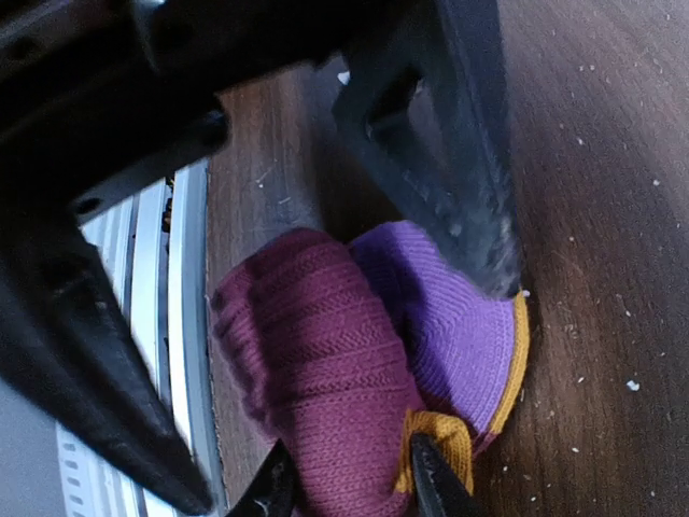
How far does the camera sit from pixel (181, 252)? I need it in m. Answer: 0.166 meters
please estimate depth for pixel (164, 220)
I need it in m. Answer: 0.182 meters
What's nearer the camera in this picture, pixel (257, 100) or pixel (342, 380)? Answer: Pixel (342, 380)
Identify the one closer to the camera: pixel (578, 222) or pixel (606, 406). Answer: Pixel (606, 406)
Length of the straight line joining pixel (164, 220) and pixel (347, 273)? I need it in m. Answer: 0.139 meters
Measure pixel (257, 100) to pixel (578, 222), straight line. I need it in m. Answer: 0.165 meters
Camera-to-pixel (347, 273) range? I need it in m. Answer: 0.089 meters
